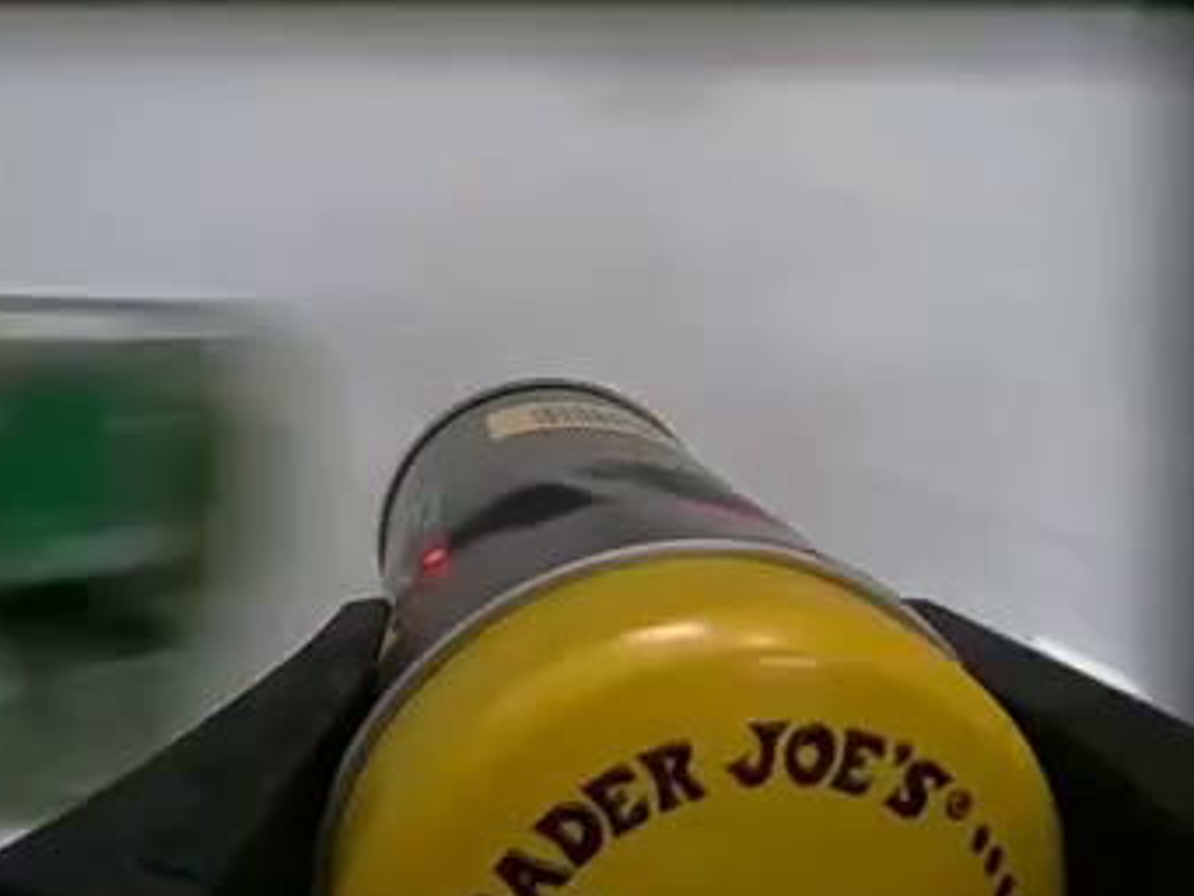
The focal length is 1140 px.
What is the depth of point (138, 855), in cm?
6.1
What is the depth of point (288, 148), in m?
0.322
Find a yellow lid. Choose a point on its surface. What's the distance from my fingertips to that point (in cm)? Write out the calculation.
Where the fingertips would meet: pixel (665, 649), depth: about 10.9 cm
Yellow lid: pixel (702, 859), depth: about 6.9 cm
Forward = object depth - fingertip depth = 6.9 - 10.9 = -4.0 cm
Right of the fingertips: about -0.2 cm
Down from the fingertips: about 0.6 cm
Total distance = sqrt(forward^2 + right^2 + down^2) = sqrt((-4.0)^2 + (-0.2)^2 + 0.6^2) = 4.0 cm
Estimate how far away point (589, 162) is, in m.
0.309
